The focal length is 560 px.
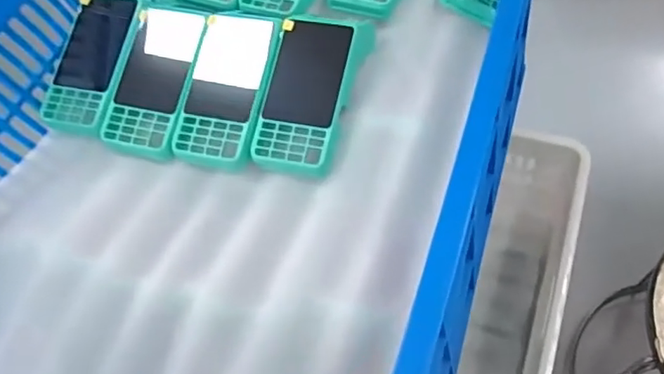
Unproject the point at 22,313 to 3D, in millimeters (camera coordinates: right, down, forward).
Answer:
(-242, 99, 512)

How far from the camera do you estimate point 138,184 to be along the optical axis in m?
0.56

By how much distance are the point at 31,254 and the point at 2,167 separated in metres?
0.11

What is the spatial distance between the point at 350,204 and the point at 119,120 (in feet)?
0.81

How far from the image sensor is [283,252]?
1.595 ft

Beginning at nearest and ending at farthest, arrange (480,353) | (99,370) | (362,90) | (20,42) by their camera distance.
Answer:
(99,370), (362,90), (20,42), (480,353)

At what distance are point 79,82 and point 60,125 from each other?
0.299ft

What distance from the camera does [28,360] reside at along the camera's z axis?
0.49 meters

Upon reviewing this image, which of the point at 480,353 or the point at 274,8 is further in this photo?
the point at 480,353

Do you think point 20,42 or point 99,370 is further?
point 20,42

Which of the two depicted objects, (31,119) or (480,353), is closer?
(31,119)

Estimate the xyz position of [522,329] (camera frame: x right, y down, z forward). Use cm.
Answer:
(33.2, 24.6, 93.9)

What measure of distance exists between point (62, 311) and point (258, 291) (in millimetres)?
156

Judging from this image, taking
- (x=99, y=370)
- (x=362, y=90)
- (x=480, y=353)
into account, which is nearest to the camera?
(x=99, y=370)

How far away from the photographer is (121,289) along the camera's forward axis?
500mm

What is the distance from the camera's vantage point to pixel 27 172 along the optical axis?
59.9 centimetres

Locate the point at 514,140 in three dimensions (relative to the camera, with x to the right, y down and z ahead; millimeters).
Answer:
(287, -73, 834)

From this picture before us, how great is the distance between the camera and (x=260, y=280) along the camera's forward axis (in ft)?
1.56

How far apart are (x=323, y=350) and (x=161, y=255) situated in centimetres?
16.4

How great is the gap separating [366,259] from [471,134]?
15.5 centimetres

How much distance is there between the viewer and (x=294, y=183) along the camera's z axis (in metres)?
0.52

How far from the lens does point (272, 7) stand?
0.60m

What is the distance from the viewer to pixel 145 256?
20.16 inches
